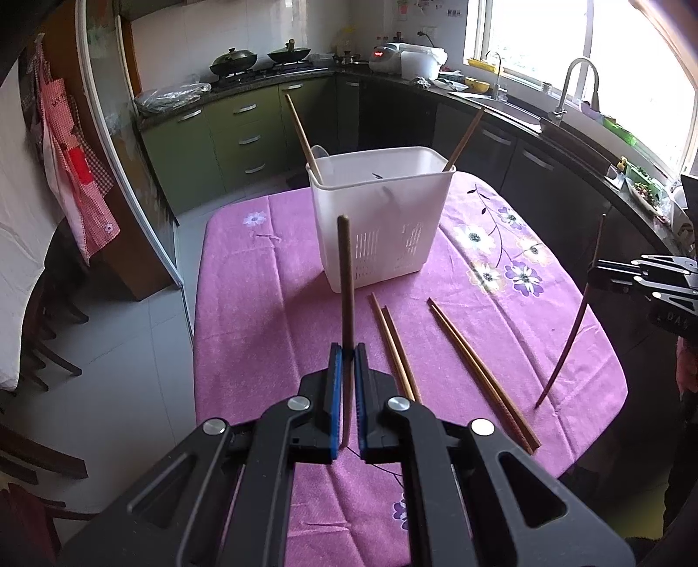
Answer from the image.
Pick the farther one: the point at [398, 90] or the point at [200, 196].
the point at [200, 196]
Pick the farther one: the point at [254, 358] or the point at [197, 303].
the point at [197, 303]
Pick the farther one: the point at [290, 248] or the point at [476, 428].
the point at [290, 248]
